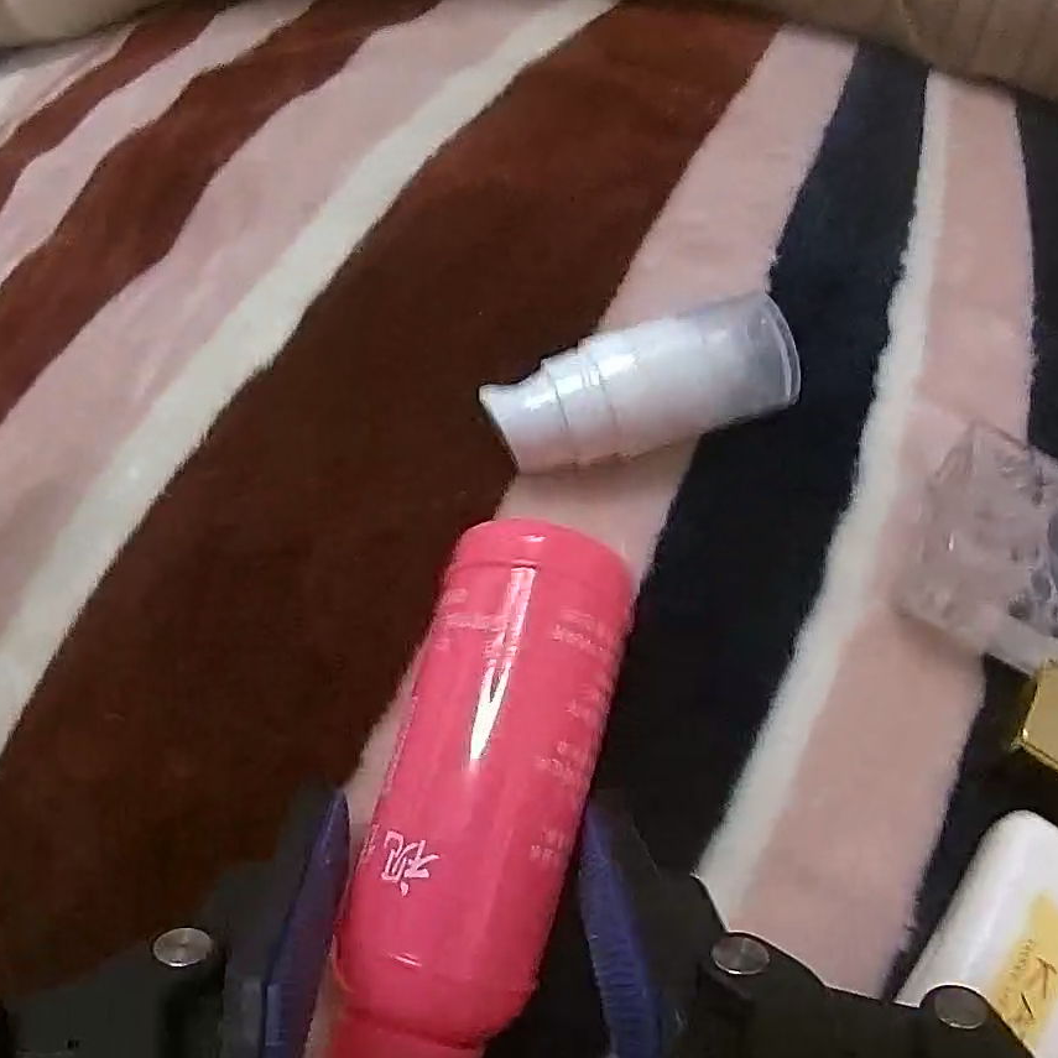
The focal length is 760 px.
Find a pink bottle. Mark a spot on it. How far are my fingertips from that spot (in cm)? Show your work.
Where the fingertips would meet: at (457, 825), depth ≈ 12.9 cm
Pink bottle: at (489, 798), depth ≈ 10.6 cm
Ahead = object depth − fingertip depth = 10.6 − 12.9 = -2.3 cm
Right of the fingertips ≈ 0.4 cm
Down from the fingertips ≈ -1.0 cm
Straight-line distance = √(ahead² + right² + down²) = √((-2.3)² + 0.4² + (-1.0)²) = 2.5 cm
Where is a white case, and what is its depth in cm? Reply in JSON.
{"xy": [1016, 934], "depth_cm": 8.8}
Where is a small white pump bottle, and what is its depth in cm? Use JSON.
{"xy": [636, 384], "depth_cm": 13.5}
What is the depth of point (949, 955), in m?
0.092
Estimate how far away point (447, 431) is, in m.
0.160
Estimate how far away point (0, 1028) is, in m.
0.062
